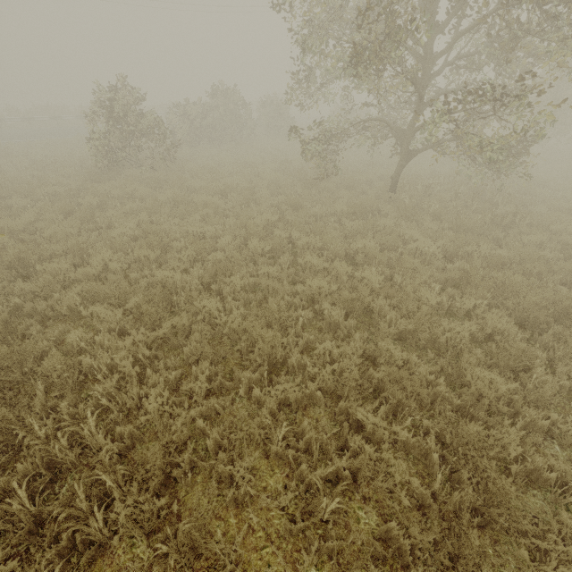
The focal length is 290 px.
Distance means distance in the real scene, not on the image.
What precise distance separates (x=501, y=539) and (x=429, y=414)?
1347 mm

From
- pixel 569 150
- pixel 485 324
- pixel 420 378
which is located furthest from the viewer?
pixel 569 150

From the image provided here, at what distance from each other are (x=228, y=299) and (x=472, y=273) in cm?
495

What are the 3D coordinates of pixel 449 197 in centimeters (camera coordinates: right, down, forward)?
(591, -322, 1037)

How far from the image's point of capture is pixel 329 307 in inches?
207

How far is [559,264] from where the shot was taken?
6523mm

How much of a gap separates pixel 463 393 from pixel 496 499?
1395 mm

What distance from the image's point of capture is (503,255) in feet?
23.5

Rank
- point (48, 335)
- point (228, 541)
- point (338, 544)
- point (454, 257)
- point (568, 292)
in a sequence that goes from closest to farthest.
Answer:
1. point (338, 544)
2. point (228, 541)
3. point (48, 335)
4. point (568, 292)
5. point (454, 257)

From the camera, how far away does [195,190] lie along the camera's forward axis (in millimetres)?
11789

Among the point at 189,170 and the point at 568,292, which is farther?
the point at 189,170

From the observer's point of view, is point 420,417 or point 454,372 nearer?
point 420,417

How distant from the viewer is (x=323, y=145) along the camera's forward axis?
1058cm

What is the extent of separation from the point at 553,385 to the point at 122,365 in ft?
20.5

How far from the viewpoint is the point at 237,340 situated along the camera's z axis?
4.93 m

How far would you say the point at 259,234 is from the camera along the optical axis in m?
8.03

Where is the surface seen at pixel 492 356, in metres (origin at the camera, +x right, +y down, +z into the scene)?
(3.29, 1.12, 4.56)

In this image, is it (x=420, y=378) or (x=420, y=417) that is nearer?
(x=420, y=417)

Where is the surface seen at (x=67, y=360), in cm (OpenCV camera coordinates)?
(-302, 103, 395)

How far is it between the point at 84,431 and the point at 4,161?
58.4 feet
